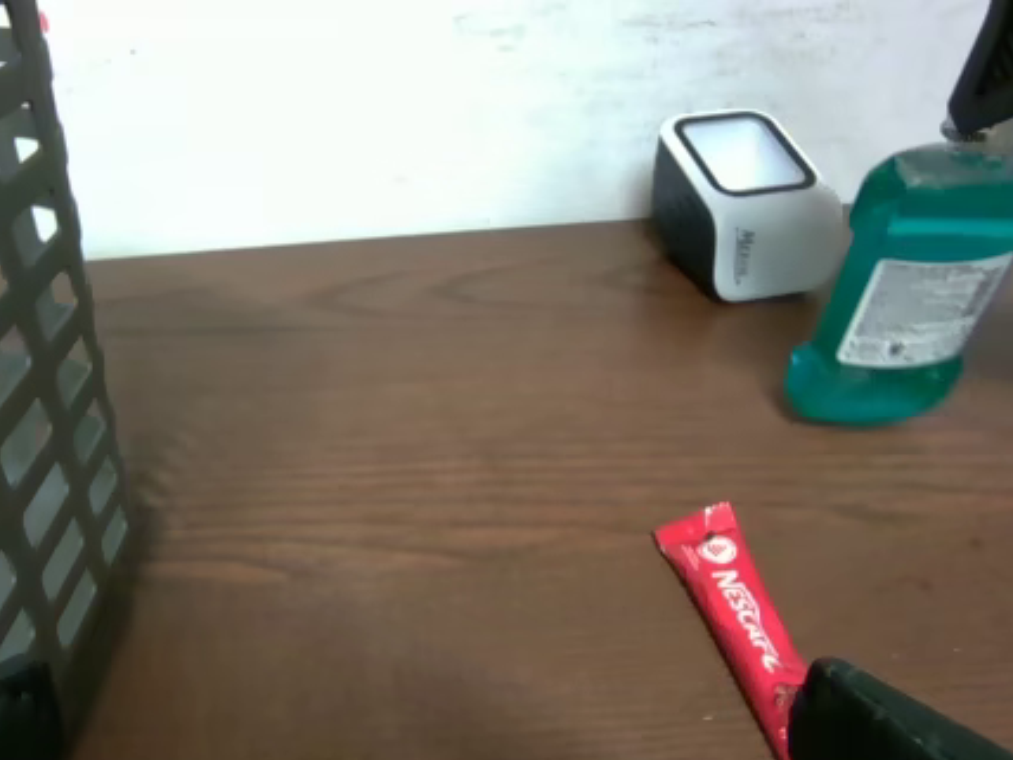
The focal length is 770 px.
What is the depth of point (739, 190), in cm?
46.1
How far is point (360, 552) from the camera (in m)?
0.333
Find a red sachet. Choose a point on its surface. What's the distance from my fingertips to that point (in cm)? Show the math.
Where the fingertips would meet: at (411, 699), depth: about 9.5 cm
Red sachet: at (701, 543), depth: about 31.3 cm
Forward = object depth - fingertip depth = 31.3 - 9.5 = 21.8 cm
Right of the fingertips: about 11.6 cm
Down from the fingertips: about 1.4 cm
Total distance = sqrt(forward^2 + right^2 + down^2) = sqrt(21.8^2 + 11.6^2 + 1.4^2) = 24.7 cm
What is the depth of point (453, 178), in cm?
57.6
